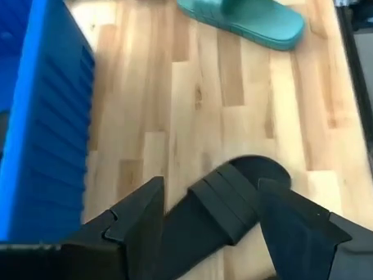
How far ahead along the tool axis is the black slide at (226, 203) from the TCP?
approx. 21.3 centimeters
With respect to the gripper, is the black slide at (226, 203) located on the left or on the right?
right
